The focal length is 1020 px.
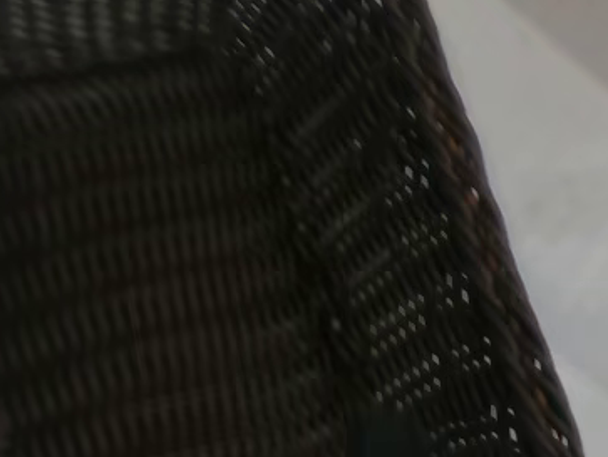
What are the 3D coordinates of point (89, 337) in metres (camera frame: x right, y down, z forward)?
(-0.084, 0.043, 0.397)

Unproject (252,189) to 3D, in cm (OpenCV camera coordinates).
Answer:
(-2.2, -1.6, 43.6)

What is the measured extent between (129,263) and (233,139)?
0.239ft

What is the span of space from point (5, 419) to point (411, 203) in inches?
6.75

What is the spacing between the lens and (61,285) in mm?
402

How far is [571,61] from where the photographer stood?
1.708 feet

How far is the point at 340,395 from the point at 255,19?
0.542 feet

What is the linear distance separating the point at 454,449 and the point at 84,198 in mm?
177

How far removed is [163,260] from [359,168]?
0.088 metres

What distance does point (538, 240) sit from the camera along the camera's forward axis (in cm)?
47.8

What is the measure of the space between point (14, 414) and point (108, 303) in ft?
0.184

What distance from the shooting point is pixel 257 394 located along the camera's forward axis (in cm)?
40.6

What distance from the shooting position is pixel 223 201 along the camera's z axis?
431 mm

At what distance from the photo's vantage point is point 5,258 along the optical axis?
400 millimetres

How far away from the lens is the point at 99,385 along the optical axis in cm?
39.1

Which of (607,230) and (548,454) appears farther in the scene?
(607,230)

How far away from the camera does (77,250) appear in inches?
16.10

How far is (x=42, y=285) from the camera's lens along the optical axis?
15.75 inches

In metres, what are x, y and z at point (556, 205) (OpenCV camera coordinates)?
(0.118, -0.011, 0.489)
